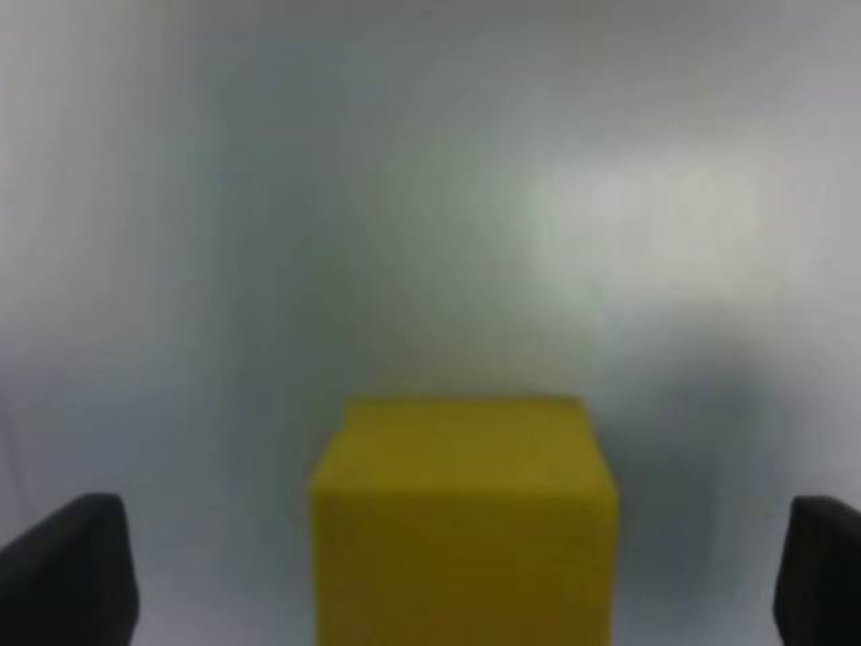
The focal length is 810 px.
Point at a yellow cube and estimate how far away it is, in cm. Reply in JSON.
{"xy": [464, 517], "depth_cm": 11.6}
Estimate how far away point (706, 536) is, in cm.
15.0
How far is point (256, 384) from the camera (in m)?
0.15
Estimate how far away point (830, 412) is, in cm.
14.2
